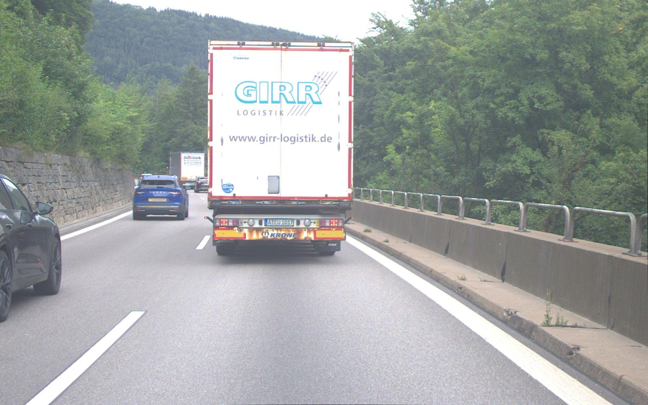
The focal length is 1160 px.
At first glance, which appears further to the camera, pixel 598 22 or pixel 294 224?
pixel 598 22

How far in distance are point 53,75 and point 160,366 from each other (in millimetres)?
27882

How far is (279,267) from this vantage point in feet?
67.0

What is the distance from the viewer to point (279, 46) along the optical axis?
769 inches

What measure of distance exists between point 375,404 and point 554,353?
294 cm

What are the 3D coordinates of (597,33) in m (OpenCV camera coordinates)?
(9.05, -5.37, 37.99)

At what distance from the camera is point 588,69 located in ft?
132

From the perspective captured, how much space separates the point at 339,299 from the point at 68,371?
6.07 meters

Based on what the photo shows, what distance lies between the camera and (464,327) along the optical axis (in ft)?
40.3

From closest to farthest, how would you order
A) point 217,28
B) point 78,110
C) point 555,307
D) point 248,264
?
point 555,307, point 217,28, point 248,264, point 78,110

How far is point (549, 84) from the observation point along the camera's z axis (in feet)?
126

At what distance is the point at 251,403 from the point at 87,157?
120 feet

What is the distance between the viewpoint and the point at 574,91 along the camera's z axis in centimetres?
3943

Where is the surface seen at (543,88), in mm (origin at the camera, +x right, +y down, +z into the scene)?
(7374, -3615, 38392)

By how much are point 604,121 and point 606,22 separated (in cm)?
337

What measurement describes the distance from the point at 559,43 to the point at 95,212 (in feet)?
57.0

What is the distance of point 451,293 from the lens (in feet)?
51.8

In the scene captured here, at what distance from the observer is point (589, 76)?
38.0 metres

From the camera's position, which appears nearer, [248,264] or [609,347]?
[609,347]

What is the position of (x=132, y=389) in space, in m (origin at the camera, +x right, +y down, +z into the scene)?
(-1.38, 1.38, 8.43)

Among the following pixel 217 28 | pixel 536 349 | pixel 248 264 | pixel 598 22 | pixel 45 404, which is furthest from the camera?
pixel 598 22

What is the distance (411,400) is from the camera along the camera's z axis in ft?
26.9

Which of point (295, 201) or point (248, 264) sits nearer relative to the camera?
point (295, 201)
